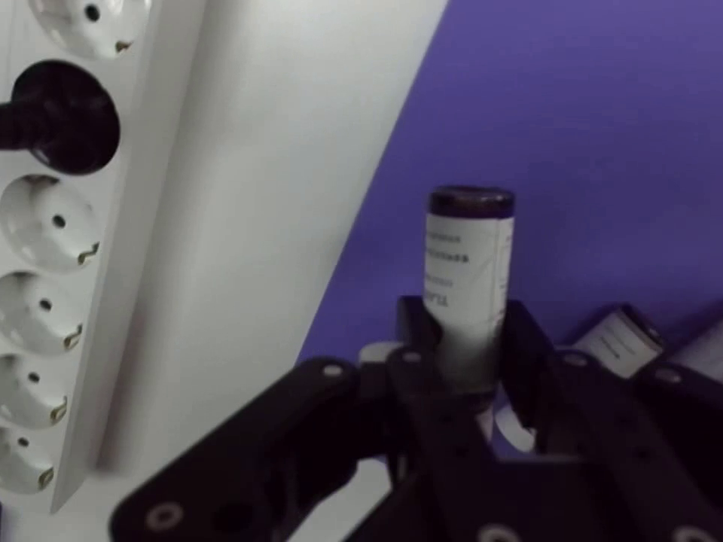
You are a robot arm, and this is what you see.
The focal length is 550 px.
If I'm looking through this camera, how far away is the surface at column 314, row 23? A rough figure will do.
21 centimeters.
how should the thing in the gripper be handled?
hold it gently but firmly around the middle and keep it upright in case it's breakable or has something inside.
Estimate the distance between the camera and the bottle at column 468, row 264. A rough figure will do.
15 centimeters.
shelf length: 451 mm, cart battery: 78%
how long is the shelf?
451 mm
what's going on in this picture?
a dark robotic gripper is holding a small labelled bottle over a purple surface, with more small containers lying below and a white power strip off to the left.
